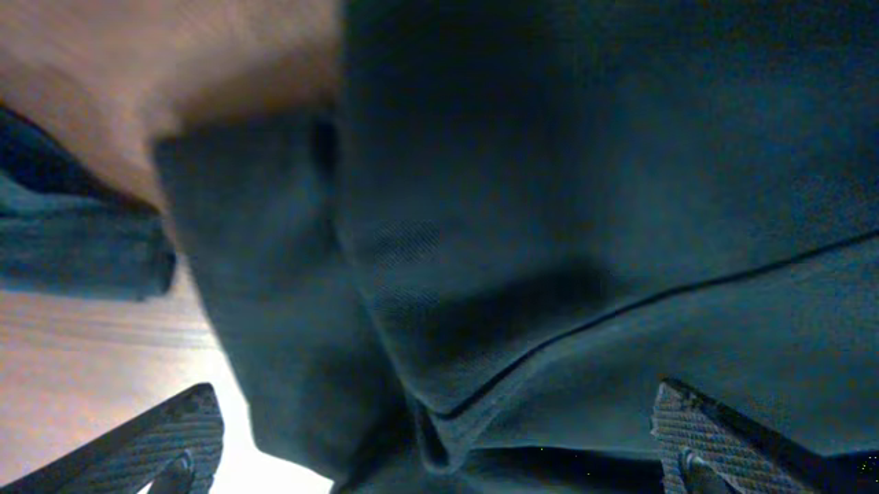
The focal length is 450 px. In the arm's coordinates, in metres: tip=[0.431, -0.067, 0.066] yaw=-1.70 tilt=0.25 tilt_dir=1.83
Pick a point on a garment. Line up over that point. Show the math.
Garment: at (578, 231)
Going straight down, the gripper lands at: (477, 272)
Gap right in the image ≈ 0.030 m
Gap up in the image ≈ 0.012 m
Image right, in the arm's axes = (cos(yaw), sin(yaw)) = (cos(-1.70), sin(-1.70)) = (-0.129, -0.992)
Image up, in the arm's axes = (-sin(yaw), cos(yaw)) = (0.992, -0.129)
Move = gap right × image right + gap up × image up = 0.030 × (-0.129, -0.992) + 0.012 × (0.992, -0.129) = (0.008, -0.031) m
Goal = tip + move = (0.431, -0.067) + (0.008, -0.031) = (0.439, -0.098) m
Length of the move = √(0.008² + (-0.031)²) = 0.032 m
Lined up before moving (within 0.02 m)? 0.032 ≥ 0.02, so no
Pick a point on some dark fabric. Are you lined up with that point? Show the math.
Dark fabric: at (84, 244)
Going straight down, the gripper lands at: (477, 272)
Gap right in the image ≈ -0.151 m
Gap up in the image ≈ -0.011 m (as if seen from straight overhead; perspective puts the point's pixel above the landing spot)
Image right, in the arm's axes = (cos(yaw), sin(yaw)) = (cos(-1.70), sin(-1.70)) = (-0.129, -0.992)
Image up, in the arm's axes = (-sin(yaw), cos(yaw)) = (0.992, -0.129)
Move = gap right × image right + gap up × image up = -0.151 × (-0.129, -0.992) + (-0.011) × (0.992, -0.129) = (0.009, 0.151) m
Goal = tip + move = (0.431, -0.067) + (0.009, 0.151) = (0.440, 0.084) m
Length of the move = √(0.009² + 0.151²) = 0.151 m
Lined up (within 0.02 m)? 0.151 ≥ 0.02, so no
